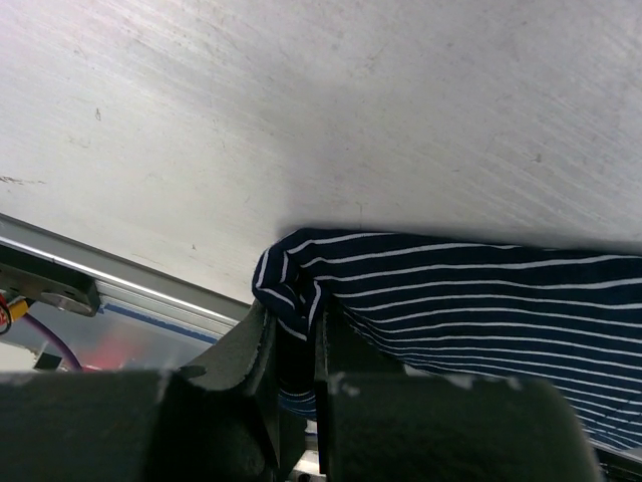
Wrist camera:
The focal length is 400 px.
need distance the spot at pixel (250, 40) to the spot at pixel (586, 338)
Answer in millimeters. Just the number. 127
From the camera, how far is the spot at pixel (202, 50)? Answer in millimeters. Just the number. 77
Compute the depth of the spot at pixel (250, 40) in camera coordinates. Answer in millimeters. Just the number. 73
